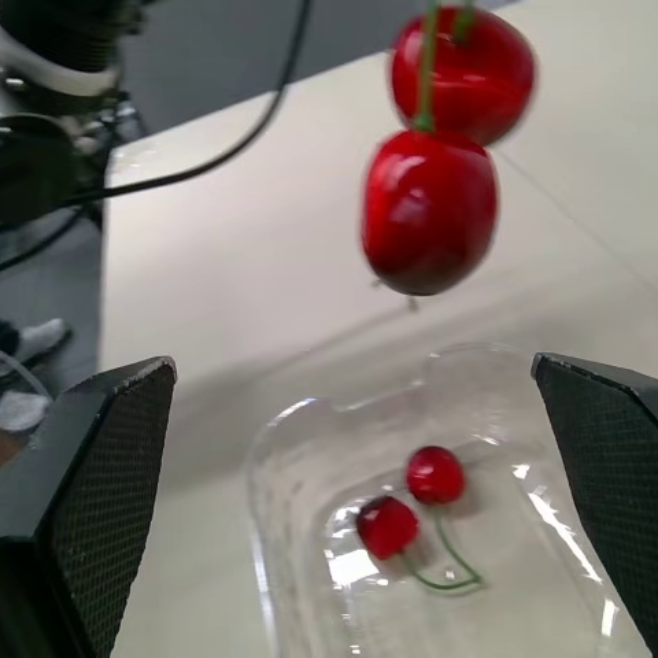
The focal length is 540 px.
> Width across the glossy red cherry located at column 387, row 524, please.
around 0.027 metres
> Range to the glossy red cherry located at column 387, row 524?
around 0.262 metres
